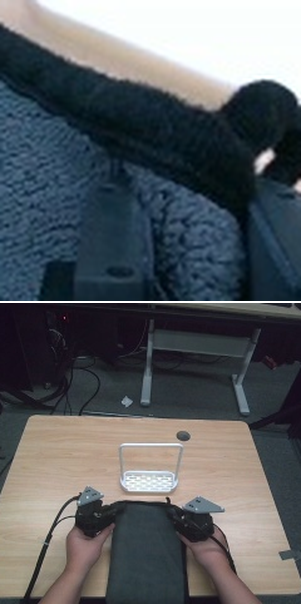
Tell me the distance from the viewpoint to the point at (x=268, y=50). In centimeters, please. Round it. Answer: about 20 cm
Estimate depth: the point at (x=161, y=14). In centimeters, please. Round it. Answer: about 22 cm
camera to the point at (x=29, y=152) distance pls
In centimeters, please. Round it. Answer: about 11 cm
